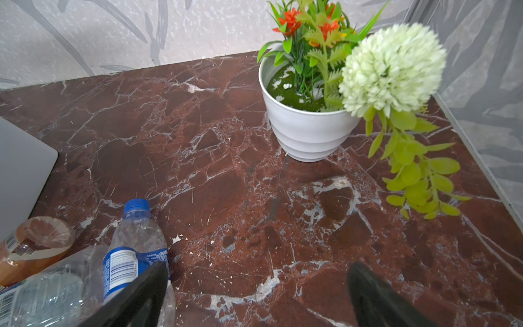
> How far is the blue-capped bottle from the closed-fingertip point along each camera axis (x right, y down, z forward)? Report x, y, z in meters, measured from the fingertips.
(-0.136, 0.039, 0.123)
> the fingertips are the origin. camera axes are x right, y down, z forward. where is the white flowerpot, in meters?
(0.060, -0.081, 0.103)
